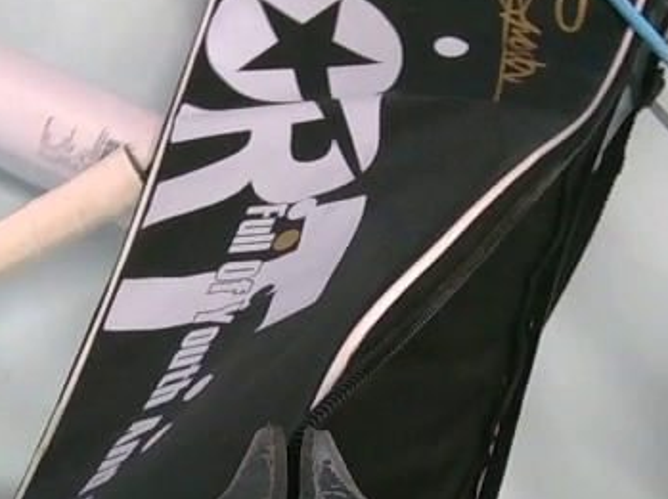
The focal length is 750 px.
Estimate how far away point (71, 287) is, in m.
0.436
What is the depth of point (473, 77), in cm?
40.3
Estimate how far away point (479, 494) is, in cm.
40.0
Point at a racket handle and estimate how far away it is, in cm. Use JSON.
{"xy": [102, 192], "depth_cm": 37.5}
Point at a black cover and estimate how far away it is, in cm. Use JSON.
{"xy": [400, 119], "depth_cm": 38.8}
